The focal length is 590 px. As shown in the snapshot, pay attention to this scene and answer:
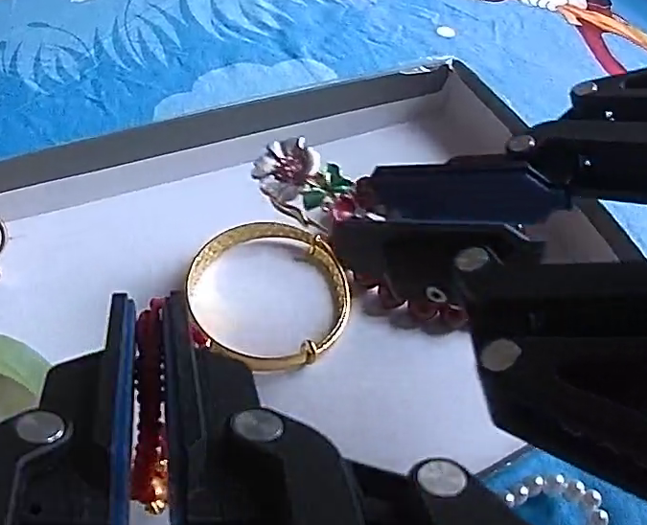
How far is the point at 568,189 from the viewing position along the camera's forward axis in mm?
141

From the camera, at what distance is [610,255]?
0.721 ft

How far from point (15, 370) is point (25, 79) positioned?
206mm

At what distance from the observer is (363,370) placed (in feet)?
0.664

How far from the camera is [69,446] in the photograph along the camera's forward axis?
7.2 cm

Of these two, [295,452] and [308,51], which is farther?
[308,51]

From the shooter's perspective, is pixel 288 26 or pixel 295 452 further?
pixel 288 26

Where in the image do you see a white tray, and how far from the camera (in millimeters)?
[151, 151], 237 millimeters

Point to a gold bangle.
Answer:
(267, 293)

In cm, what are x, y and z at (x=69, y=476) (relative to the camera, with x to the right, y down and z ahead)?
(-3.0, 2.8, 6.7)

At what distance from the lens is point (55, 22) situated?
344mm

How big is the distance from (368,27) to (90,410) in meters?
0.331

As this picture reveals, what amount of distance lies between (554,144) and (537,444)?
0.256 ft

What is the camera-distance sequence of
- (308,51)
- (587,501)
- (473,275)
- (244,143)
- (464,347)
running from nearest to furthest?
1. (473,275)
2. (587,501)
3. (464,347)
4. (244,143)
5. (308,51)

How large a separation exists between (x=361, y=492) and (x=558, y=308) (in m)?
0.054

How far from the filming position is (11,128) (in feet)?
0.879

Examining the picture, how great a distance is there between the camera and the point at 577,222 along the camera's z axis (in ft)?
0.762

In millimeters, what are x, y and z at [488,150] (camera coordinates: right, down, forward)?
(80, -49, 272)

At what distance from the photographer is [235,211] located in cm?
24.2

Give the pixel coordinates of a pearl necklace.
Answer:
[561, 490]
